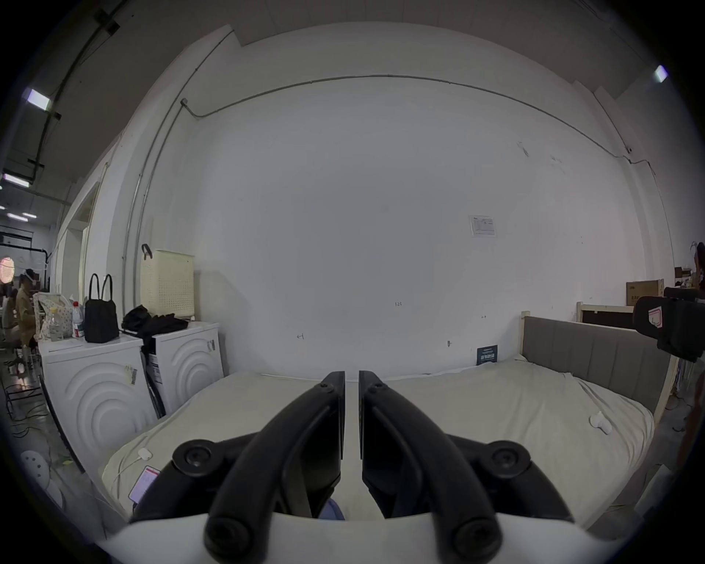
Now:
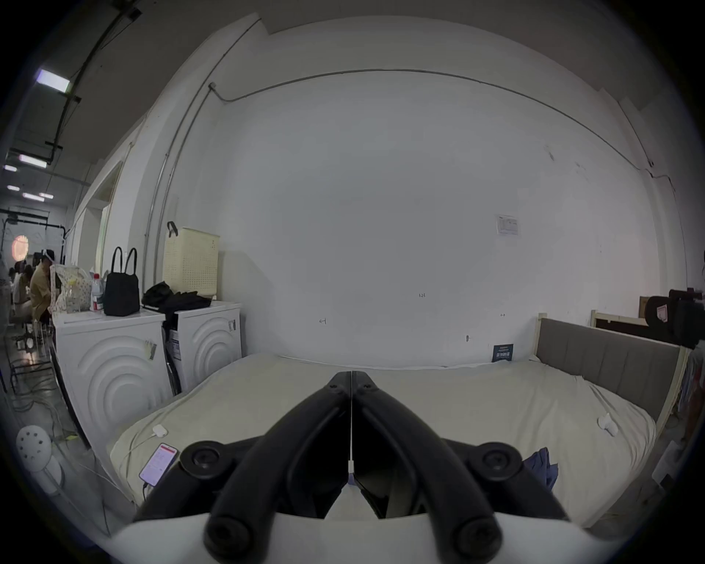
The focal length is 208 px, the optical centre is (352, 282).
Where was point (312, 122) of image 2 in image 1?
[281, 134]
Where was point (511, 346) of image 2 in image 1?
[495, 347]
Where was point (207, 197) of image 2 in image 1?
[181, 216]
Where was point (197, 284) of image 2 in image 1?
[174, 305]
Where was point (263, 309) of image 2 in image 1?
[241, 327]
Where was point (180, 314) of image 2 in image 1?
[157, 338]
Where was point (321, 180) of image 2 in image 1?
[291, 193]
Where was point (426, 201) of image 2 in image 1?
[397, 208]
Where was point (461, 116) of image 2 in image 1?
[431, 119]
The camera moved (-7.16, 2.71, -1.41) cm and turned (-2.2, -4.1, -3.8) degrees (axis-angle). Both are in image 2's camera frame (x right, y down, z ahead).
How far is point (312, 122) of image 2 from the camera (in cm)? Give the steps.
In image 1: (281, 134)
Lens distortion: too large to triangulate
Estimated depth ~ 144.0 cm
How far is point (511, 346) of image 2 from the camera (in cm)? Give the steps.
In image 1: (495, 347)
Lens distortion: too large to triangulate
Estimated depth ~ 118.7 cm
